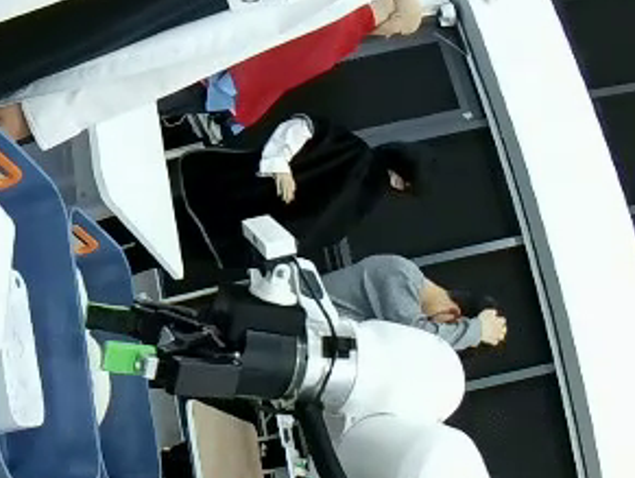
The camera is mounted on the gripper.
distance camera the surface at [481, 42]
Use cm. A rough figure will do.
The depth is 427 cm.
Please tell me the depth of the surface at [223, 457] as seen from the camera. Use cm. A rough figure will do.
Roughly 208 cm from the viewpoint.
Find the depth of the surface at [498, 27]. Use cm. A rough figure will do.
Roughly 428 cm.
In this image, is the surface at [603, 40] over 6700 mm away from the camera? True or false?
False.
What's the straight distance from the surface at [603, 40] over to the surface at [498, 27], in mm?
Just about 635 mm.
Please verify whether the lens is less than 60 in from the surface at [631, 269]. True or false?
False.
